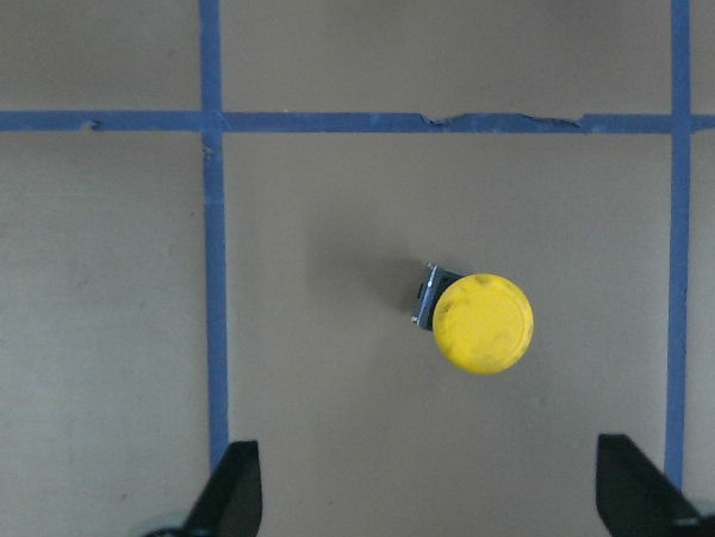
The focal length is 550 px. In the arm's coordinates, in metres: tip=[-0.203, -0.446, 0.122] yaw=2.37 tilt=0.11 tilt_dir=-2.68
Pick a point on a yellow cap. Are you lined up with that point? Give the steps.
Yellow cap: pixel (483, 322)
Going straight down, the gripper lands at: (399, 365)
Offset right in the picture ≈ 0.027 m
Offset up in the picture ≈ 0.032 m
Picture right, in the arm's axes = (cos(yaw), sin(yaw)) = (cos(2.37), sin(2.37)) = (-0.717, 0.697)
Picture up, in the arm's axes = (-sin(yaw), cos(yaw)) = (-0.697, -0.717)
Move = offset right × picture right + offset up × picture up = 0.027 × (-0.717, 0.697) + 0.032 × (-0.697, -0.717) = (-0.042, -0.004) m
Target = tip + move = (-0.203, -0.446) + (-0.042, -0.004) = (-0.245, -0.450) m
Distance to move = √((-0.042)² + (-0.004)²) = 0.042 m
Lined up (within 0.02 m)? 0.042 ≥ 0.02, so no
